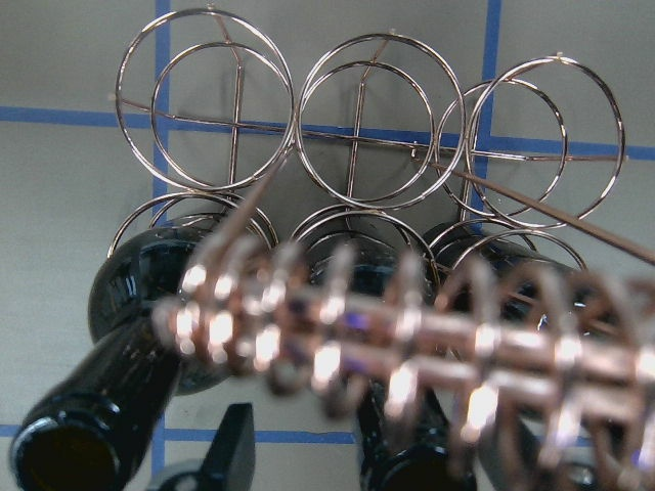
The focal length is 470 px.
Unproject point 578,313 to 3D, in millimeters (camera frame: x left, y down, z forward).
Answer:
(-97, 28, 186)

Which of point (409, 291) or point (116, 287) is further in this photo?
point (116, 287)

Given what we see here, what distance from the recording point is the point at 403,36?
316 mm

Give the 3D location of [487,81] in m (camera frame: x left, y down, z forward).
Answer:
(-0.112, -0.117, 0.343)

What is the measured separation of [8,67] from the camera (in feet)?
1.069

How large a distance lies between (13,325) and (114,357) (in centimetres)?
29.3

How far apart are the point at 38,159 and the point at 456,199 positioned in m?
0.304

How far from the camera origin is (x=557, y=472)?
0.336 feet

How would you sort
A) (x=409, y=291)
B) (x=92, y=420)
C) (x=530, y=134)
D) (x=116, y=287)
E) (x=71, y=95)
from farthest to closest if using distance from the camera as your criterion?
(x=530, y=134) → (x=71, y=95) → (x=116, y=287) → (x=92, y=420) → (x=409, y=291)

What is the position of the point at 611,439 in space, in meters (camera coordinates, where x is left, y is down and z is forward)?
(-0.074, 0.053, 0.125)

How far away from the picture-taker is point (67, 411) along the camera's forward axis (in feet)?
0.334

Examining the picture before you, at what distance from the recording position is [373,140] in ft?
1.135

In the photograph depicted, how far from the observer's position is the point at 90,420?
0.102 meters

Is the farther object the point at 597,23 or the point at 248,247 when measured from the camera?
the point at 597,23

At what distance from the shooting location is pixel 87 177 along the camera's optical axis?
1.114ft

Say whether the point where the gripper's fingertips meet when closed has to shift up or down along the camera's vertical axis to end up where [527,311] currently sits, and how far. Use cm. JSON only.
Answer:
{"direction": "up", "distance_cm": 3.7}

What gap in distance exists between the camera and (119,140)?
0.338 metres

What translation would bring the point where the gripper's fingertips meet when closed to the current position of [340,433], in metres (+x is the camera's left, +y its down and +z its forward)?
(0.006, 0.093, 0.218)

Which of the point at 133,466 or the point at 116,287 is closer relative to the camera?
the point at 133,466

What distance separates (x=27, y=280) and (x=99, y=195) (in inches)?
3.31

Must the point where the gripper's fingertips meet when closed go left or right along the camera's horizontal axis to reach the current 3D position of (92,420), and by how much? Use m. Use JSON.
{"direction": "left", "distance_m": 0.063}

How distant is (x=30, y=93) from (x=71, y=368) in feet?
0.666

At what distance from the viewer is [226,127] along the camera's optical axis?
1.118 ft

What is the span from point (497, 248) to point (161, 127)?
0.243 meters

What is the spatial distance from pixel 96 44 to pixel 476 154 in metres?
0.282

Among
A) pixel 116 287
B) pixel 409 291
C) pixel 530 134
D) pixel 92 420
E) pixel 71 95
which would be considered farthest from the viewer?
pixel 530 134

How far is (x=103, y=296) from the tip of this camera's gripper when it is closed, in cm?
11.0
